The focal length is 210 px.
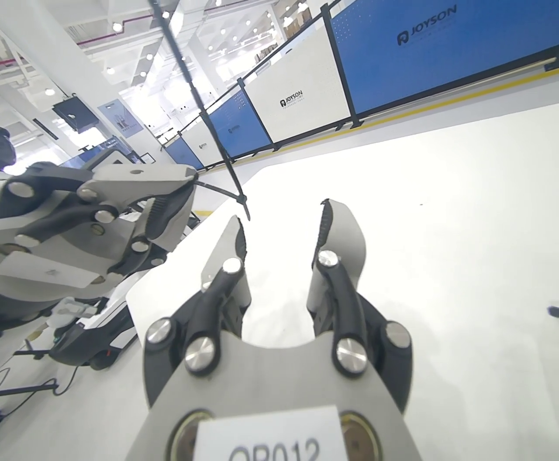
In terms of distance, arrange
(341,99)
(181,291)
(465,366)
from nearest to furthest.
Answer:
(465,366), (181,291), (341,99)

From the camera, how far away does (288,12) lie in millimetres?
4985

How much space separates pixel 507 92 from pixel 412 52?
795 mm

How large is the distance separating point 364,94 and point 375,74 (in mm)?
199

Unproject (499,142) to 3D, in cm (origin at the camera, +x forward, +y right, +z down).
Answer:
(27.6, 30.5, -10.9)

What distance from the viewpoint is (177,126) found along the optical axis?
5630 mm

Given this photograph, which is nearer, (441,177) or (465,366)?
(465,366)

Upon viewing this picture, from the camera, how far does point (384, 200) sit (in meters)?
0.306

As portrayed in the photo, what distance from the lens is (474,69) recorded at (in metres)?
1.599

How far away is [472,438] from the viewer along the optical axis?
0.116m

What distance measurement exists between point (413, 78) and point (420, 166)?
2.184 m

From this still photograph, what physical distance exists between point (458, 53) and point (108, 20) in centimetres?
668.6

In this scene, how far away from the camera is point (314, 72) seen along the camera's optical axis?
7.205 feet

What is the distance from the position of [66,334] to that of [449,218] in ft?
6.512

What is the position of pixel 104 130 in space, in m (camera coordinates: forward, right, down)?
(4.147, -3.822, -1.932)

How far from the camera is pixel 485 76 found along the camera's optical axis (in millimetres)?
1596

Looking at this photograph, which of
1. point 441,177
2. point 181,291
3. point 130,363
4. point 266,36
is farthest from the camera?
point 266,36

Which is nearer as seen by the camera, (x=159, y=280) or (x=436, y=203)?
(x=436, y=203)

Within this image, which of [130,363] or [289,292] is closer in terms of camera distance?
[289,292]

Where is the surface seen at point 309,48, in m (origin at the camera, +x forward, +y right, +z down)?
(2.060, 0.286, -1.811)

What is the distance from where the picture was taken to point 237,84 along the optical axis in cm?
280.1

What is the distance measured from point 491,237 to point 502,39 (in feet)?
7.456

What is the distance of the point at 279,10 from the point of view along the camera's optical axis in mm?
5061
